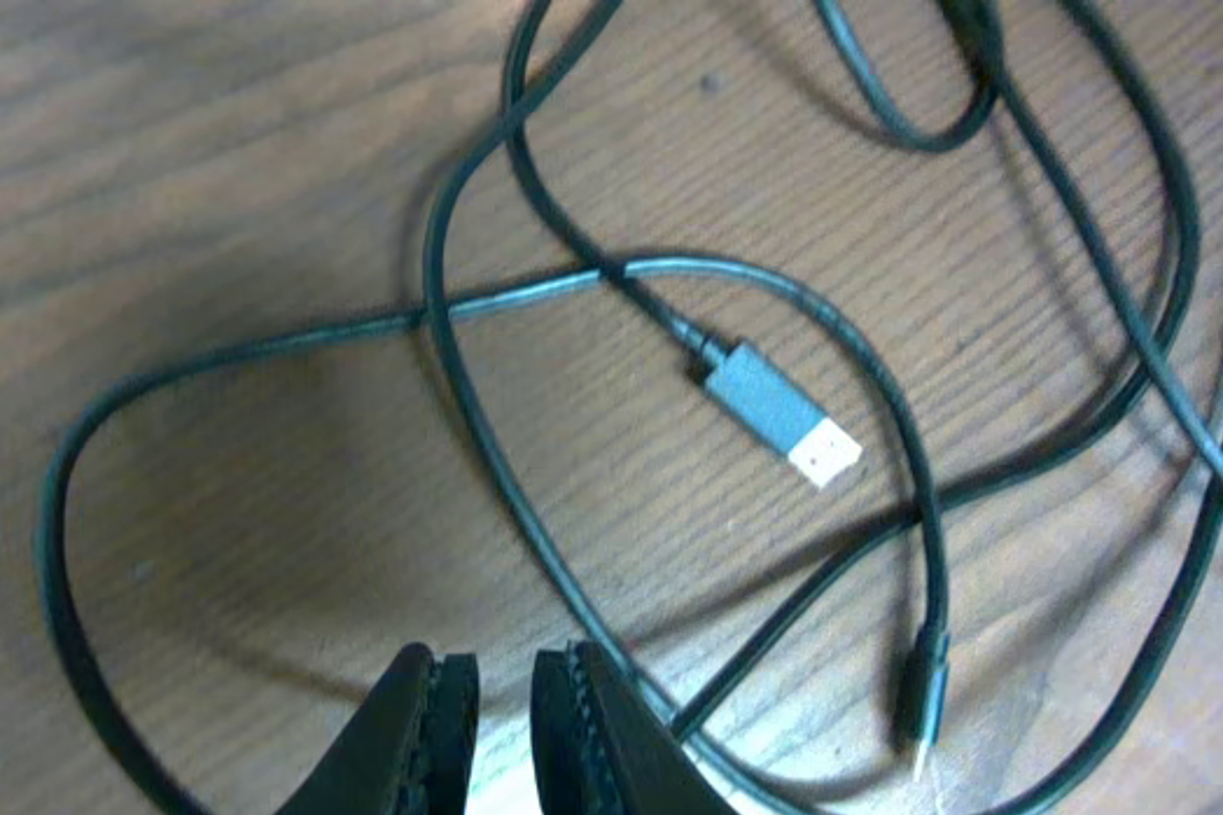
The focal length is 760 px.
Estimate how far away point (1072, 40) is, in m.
0.213
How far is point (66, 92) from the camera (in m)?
0.179
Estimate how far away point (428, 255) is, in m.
0.178
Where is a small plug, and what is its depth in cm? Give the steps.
Pixel: (923, 680)
Endpoints: (911, 749), (934, 634)
Size in the image = √((934 - 911)² + (749 - 634)²) = 117 px
Physical size ≈ 2.7 cm
Depth = focal length × physical size / size in the image = 760 × 2.7 / 117 = 17.5 cm
